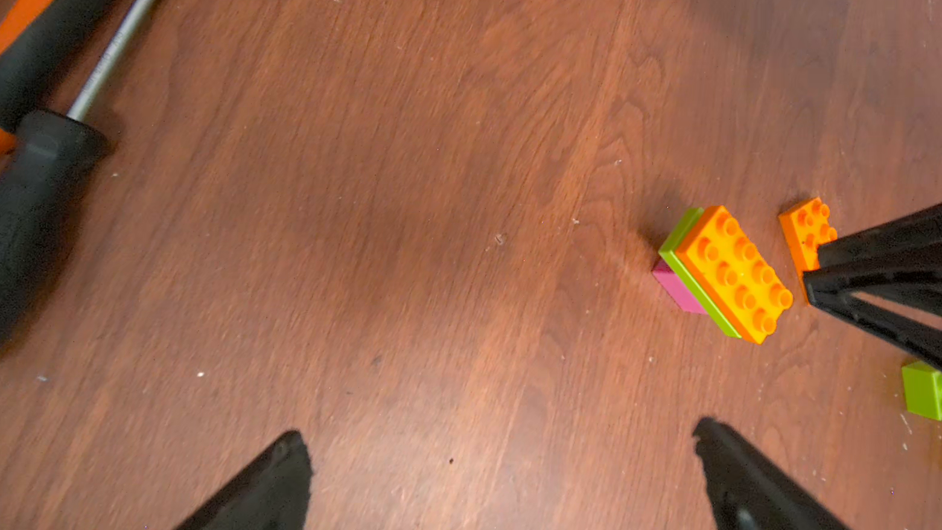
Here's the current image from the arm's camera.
- the orange brick at [717, 252] approach-axis distance ahead of gripper (centimetres): 11.1
- the orange brick at [717, 252] left/right of gripper: right
